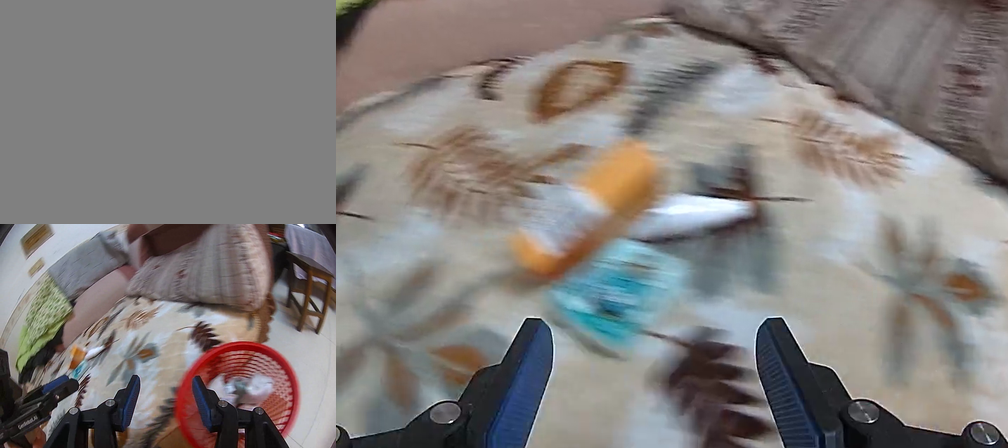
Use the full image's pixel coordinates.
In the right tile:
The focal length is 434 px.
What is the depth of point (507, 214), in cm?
32.4
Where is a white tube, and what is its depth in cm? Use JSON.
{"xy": [693, 218], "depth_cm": 32.1}
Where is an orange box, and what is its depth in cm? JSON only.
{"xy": [586, 205], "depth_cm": 25.6}
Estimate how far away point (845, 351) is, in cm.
25.1
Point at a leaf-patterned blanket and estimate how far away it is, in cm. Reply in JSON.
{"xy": [390, 240], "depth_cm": 28.7}
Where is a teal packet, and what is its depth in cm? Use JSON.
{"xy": [618, 292], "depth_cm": 26.2}
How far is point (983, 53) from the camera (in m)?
0.432
